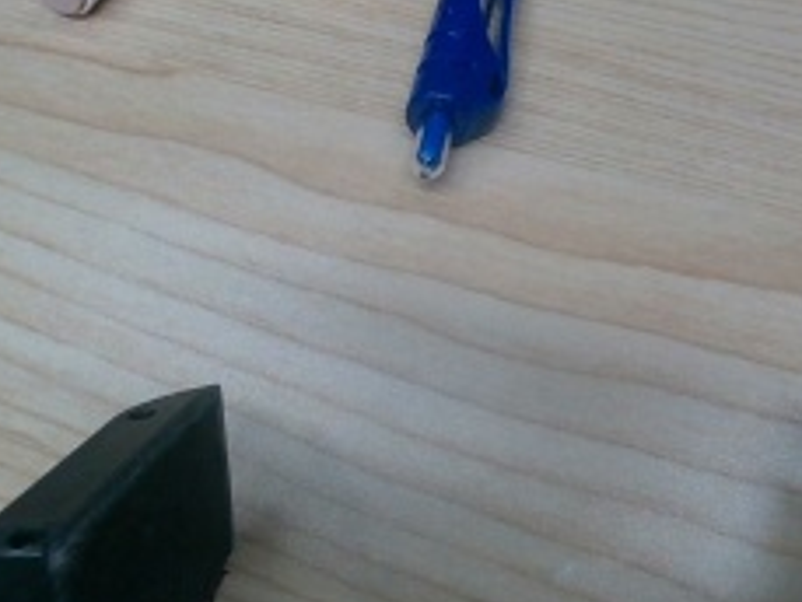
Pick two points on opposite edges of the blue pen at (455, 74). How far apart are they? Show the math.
Actual size: about 1.5 cm
Endpoints: (423, 64), (507, 90)
Apparent size = sqrt((507 - 423)^2 + (90 - 64)^2) = 88 px
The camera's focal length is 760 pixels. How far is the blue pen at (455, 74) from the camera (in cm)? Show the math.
Depth = focal length * actual size / apparent size = 760 * 1.5 / 88 = 13.0 cm
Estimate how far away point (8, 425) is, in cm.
11.6
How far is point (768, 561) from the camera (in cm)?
10.8
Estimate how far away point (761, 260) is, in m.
0.124
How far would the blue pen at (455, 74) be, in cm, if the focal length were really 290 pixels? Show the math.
Depth = focal length * actual size / apparent size = 290 * 1.5 / 88 = 4.9 cm
